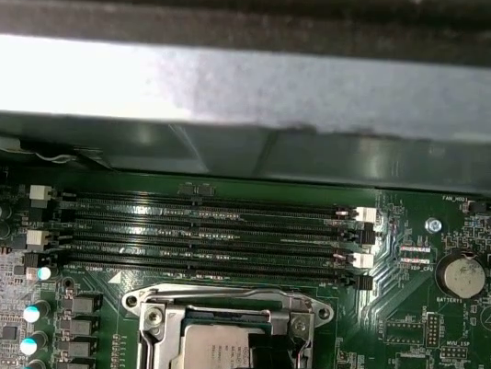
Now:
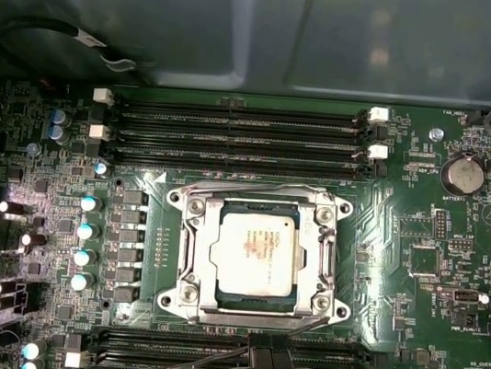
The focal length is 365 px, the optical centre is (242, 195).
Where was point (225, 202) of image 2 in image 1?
[187, 311]
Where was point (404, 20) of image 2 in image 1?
[393, 159]
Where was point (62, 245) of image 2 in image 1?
[6, 354]
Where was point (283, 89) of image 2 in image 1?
[255, 176]
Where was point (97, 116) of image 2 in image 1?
[36, 218]
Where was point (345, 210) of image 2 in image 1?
[324, 316]
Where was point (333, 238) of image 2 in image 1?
[309, 351]
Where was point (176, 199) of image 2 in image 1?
[132, 303]
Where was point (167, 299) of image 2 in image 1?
out of view
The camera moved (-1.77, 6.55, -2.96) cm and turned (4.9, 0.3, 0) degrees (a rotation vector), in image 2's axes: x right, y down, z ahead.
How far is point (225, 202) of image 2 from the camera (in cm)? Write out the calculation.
Match in image 1: (187, 311)
Lens distortion: small
With the camera's turn undone = (187, 311) rotated by (-4.9, -0.3, 0) degrees = (183, 347)
Disparity in y = 347 - 202 = 145 px
Pixels from centre = 347 - 195 = 152 px
Depth = (focal length * move down - pixels from centre * move ahead) / disparity = (365 * 6.55 - 152 * (-2.96)) / 145 = (2390.75 - (-449.92)) / 145 = 2840.67 / 145 = 19.6 cm
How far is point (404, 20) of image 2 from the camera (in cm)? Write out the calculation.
Match in image 1: (393, 159)
Lens distortion: small
With the camera's turn undone = (393, 159) rotated by (-4.9, -0.3, 0) degrees = (390, 190)
Disparity in y = 190 - 20 = 170 px
Pixels from centre = 190 - 195 = -5 px
Depth = (focal length * move down - pixels from centre * move ahead) / disparity = (365 * 6.55 - (-5) * (-2.96)) / 170 = (2390.75 - 14.8) / 170 = 2375.95 / 170 = 14.0 cm
